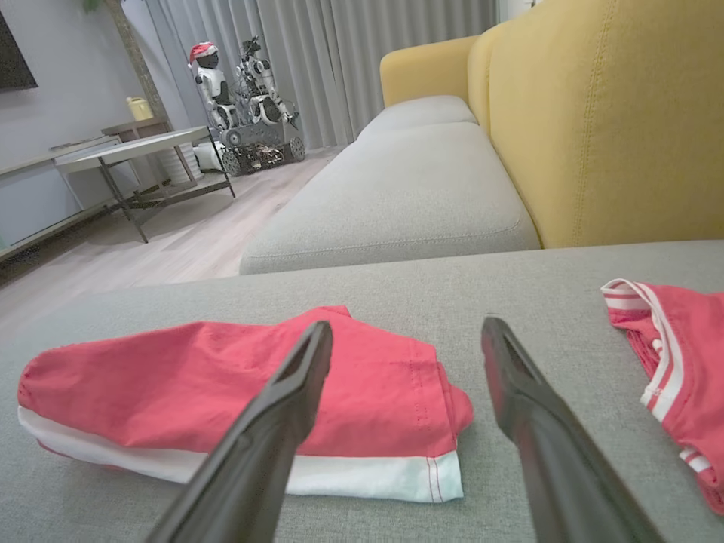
1. I want to know how far pixel column 673, row 152 is from the camera.
0.43 m
2. In three-dimensional space, how far apart are pixel column 673, row 152 and pixel column 405, row 102?
2.39 m
3. Any idea how far pixel column 207, row 52 is from pixel column 452, row 47?
2.16 m
4. Give the 3D distance separating pixel column 59, row 143 and pixel column 325, row 453.
3.24 m
5. From where the camera sits, does pixel column 457, row 227 lie nearer than pixel column 207, row 52? True or false?
true
6. If I'm looking through this camera, how far away is pixel column 325, row 453?
0.22 m
7. At what distance from the camera does pixel column 59, row 143 appear?
2.64 m
8. Find the distance between pixel column 452, row 47 and the camera.
2.50 m
